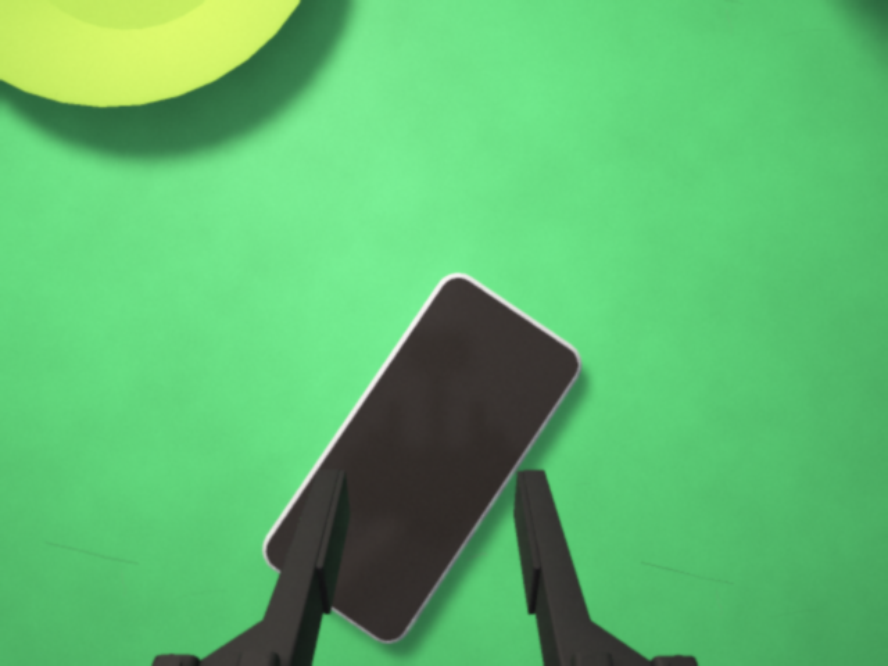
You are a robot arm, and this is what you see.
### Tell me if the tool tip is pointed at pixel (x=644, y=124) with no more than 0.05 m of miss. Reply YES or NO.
NO

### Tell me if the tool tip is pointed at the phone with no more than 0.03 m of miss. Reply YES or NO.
NO

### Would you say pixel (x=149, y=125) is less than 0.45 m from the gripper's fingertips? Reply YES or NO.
YES

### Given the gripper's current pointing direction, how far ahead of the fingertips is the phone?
Looks like 0.074 m.

